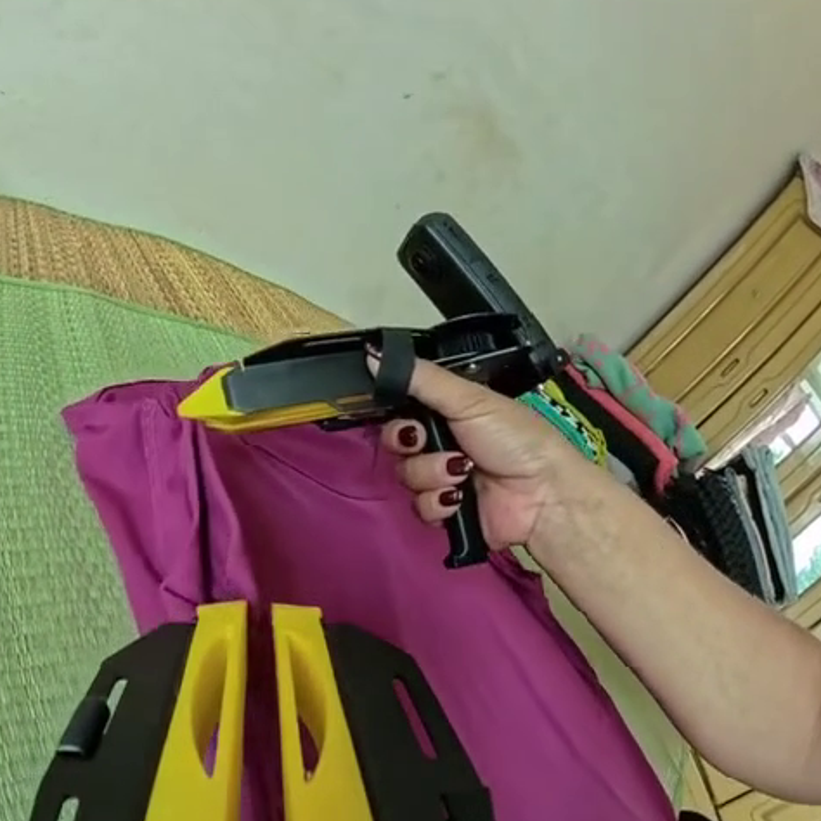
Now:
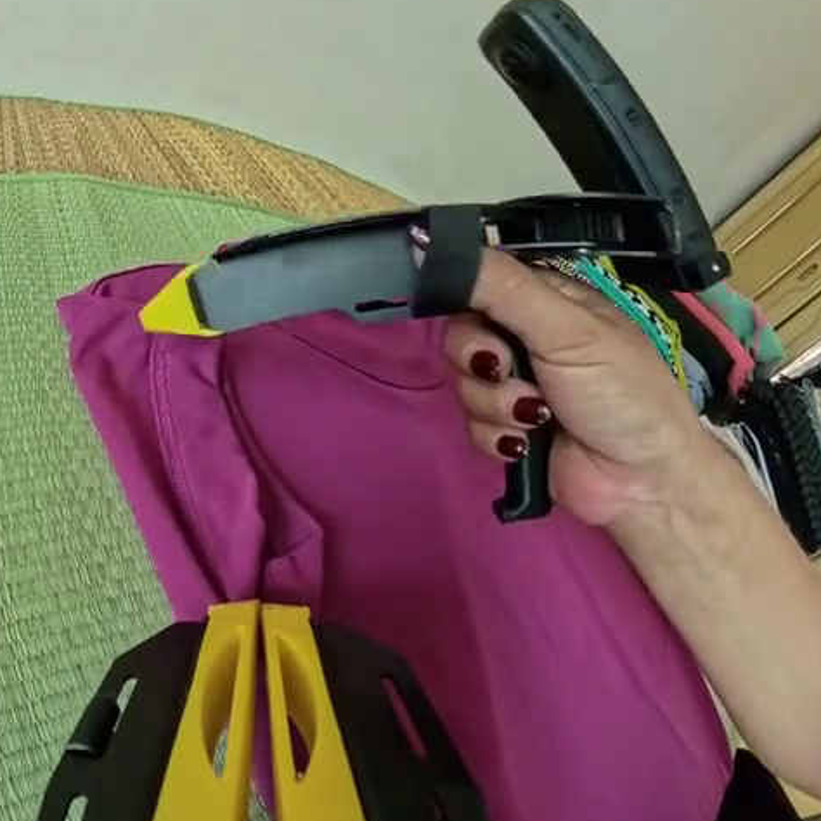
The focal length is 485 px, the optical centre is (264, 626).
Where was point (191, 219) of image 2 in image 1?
[178, 340]
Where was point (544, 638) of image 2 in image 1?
[485, 711]
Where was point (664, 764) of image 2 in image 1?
out of view
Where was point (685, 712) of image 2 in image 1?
[625, 776]
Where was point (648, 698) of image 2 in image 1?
[588, 764]
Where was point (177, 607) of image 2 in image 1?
hidden
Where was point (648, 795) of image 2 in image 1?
out of view
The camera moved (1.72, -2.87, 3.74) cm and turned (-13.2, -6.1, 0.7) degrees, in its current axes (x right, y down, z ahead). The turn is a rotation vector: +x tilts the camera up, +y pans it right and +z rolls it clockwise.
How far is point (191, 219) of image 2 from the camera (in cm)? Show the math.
Match in image 1: (178, 340)
Lens distortion: too large to triangulate
Depth by eye ≈ 37.0 cm
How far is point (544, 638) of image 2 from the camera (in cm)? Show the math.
Match in image 1: (485, 711)
Lens distortion: too large to triangulate
Depth by eye ≈ 35.5 cm
